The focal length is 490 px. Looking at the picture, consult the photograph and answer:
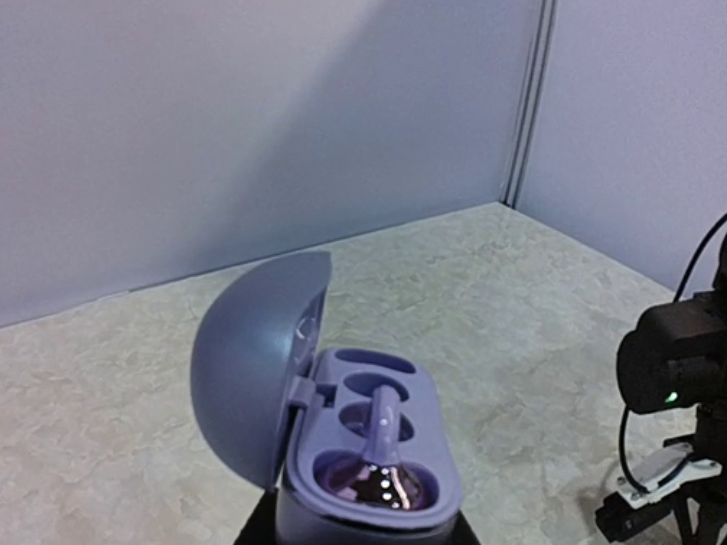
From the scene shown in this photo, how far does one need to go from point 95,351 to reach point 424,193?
1.976ft

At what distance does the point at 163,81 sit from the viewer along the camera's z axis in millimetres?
492

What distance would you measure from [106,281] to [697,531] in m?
0.666

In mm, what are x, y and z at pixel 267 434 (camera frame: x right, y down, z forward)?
(-16, 26, 76)

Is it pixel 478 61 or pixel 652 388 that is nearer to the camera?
pixel 652 388

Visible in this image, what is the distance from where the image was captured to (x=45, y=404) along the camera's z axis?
387 millimetres

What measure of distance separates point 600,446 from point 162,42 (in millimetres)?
625

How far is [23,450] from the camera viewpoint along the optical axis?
337 millimetres

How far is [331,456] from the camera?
0.071 metres

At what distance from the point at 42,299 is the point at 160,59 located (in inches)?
12.47

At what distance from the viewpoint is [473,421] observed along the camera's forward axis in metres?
0.450

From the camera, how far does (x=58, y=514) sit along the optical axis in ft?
0.976

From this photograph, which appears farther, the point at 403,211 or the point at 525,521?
the point at 403,211

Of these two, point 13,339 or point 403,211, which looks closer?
point 13,339

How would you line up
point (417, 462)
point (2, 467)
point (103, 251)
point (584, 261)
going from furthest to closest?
point (584, 261)
point (103, 251)
point (2, 467)
point (417, 462)

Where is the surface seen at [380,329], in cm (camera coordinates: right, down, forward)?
(1.9, 6.6, 56.6)

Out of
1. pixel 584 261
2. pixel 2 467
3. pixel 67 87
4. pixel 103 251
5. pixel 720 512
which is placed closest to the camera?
pixel 720 512

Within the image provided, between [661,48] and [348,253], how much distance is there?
2.149 ft

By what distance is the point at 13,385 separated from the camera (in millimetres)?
396

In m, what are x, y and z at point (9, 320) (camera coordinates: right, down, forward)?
(-0.427, 0.062, 0.486)

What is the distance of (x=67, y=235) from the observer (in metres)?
0.498

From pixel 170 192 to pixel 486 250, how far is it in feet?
1.611

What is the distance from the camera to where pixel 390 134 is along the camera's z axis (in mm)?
745
